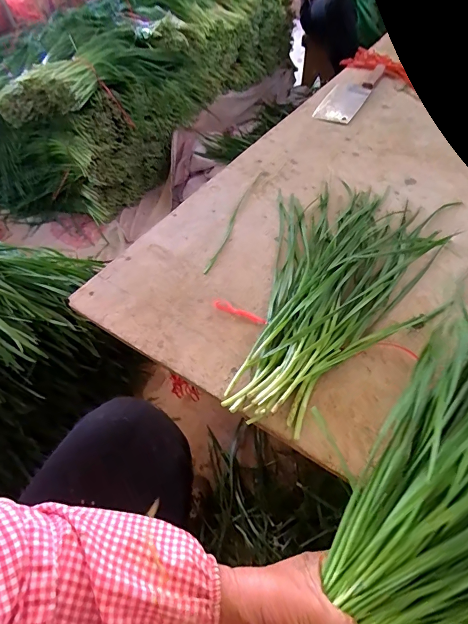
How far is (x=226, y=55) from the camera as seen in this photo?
4.116ft

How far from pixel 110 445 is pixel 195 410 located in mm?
478

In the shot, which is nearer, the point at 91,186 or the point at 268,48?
the point at 91,186

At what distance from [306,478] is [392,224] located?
47.3 cm

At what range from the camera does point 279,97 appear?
5.160 feet

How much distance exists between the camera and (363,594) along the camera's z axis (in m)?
0.28

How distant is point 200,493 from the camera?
701 mm

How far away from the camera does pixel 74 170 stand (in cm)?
114.5

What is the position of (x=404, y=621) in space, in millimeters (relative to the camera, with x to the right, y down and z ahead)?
(130, 235, 284)

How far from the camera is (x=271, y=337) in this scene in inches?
17.37

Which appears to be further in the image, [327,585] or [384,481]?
[384,481]

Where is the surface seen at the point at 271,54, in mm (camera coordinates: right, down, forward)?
(139, -955, 1379)

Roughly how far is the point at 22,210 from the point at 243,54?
93.7cm

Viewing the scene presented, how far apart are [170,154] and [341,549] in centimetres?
126.1

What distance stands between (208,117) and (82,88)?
466 millimetres

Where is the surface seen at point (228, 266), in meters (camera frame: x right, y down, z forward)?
(-0.007, -0.067, 0.550)

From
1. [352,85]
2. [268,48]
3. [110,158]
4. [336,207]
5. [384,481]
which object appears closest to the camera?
[384,481]

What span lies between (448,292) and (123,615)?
503 mm

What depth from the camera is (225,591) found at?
284 mm

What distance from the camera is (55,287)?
67.0 centimetres

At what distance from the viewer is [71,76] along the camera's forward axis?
91.5 centimetres

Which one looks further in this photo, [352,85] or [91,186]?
[91,186]

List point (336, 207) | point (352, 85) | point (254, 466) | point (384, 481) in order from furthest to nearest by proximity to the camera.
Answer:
point (352, 85), point (254, 466), point (336, 207), point (384, 481)
